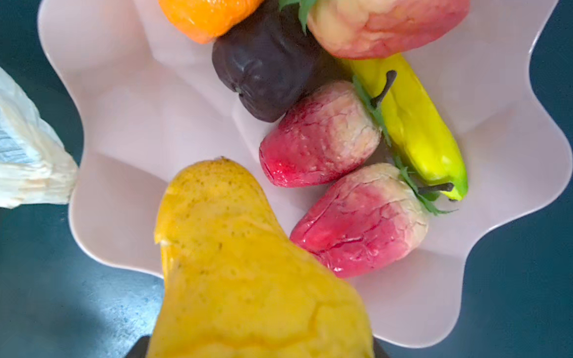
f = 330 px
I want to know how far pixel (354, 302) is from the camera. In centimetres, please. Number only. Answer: 8.2
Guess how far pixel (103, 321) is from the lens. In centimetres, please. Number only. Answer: 22.0
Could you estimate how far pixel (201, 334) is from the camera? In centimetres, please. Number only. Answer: 6.7
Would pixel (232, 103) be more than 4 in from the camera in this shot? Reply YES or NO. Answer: YES
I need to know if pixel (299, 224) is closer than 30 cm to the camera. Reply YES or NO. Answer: YES
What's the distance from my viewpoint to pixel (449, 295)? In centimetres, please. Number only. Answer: 18.3
